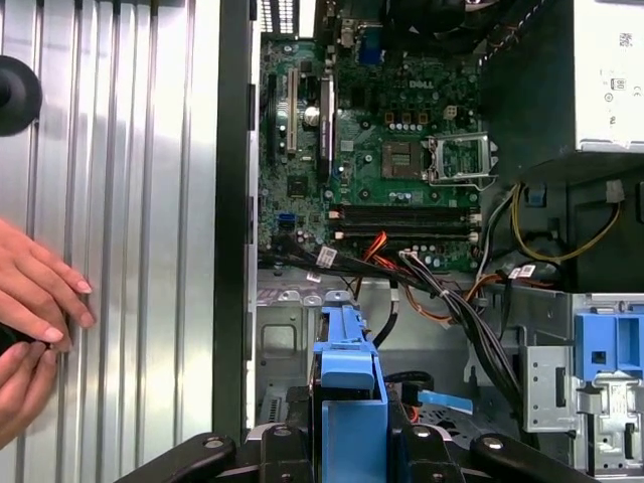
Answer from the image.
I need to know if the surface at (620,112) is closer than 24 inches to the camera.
yes

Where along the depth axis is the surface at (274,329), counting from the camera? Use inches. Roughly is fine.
The camera is 17 inches from the surface at (274,329).

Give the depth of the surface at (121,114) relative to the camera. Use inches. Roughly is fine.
It's about 17 inches away.

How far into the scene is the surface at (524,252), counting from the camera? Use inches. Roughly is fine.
It's 16 inches away.

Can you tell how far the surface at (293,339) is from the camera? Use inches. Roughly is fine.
The depth is 17 inches.

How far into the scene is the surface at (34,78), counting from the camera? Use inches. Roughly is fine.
Maybe 17 inches.

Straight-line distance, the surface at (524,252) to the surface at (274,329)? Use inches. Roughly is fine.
I'd say 11 inches.

